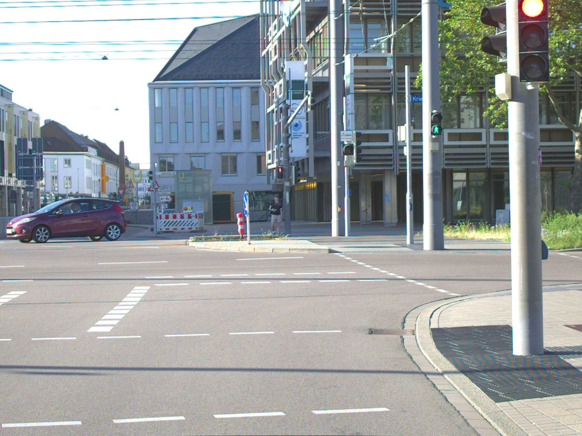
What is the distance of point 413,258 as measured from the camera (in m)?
26.5

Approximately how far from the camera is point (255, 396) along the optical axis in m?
9.35

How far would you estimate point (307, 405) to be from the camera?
355 inches

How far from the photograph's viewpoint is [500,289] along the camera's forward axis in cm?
1961

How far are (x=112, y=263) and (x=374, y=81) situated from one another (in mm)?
42082

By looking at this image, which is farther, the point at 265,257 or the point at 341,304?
the point at 265,257

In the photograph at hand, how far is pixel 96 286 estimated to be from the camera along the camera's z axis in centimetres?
2051

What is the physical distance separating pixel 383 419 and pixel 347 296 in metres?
9.90

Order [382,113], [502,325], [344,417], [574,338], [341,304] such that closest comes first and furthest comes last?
[344,417], [574,338], [502,325], [341,304], [382,113]

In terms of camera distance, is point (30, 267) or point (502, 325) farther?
point (30, 267)

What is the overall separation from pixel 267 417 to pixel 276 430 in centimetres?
47

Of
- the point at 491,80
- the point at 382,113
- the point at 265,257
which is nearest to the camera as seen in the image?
the point at 265,257

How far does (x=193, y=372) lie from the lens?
34.6 feet

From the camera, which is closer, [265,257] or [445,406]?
[445,406]

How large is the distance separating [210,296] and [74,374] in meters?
7.97

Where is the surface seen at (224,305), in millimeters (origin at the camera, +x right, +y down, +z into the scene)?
(-902, 1186, 16943)

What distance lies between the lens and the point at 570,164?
219 ft

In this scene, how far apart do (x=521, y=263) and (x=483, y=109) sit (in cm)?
4311

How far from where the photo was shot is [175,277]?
22178 millimetres

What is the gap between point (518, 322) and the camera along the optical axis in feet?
47.3

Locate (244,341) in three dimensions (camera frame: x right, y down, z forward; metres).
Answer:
(-0.48, 1.26, 12.84)

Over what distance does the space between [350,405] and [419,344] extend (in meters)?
3.71

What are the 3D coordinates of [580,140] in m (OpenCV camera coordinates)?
(15.57, -4.16, 67.12)
